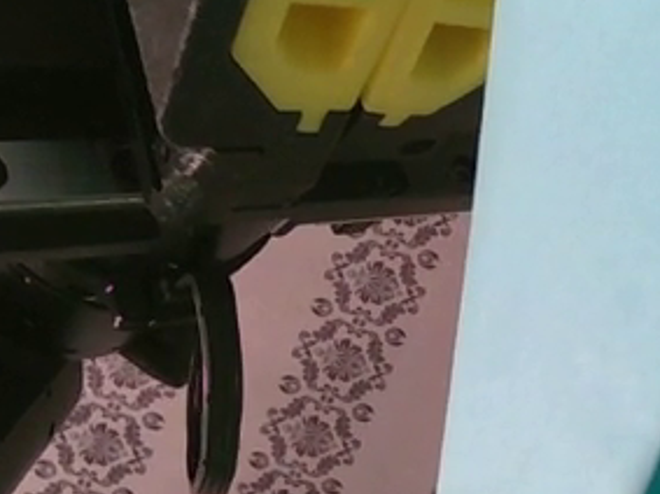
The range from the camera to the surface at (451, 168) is 13.6 centimeters.
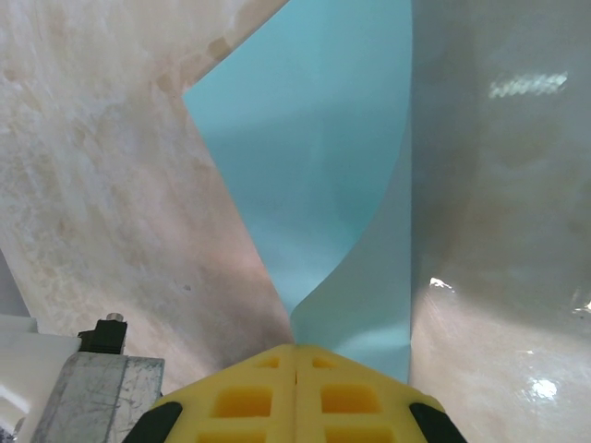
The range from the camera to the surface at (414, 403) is 6.3 centimeters.
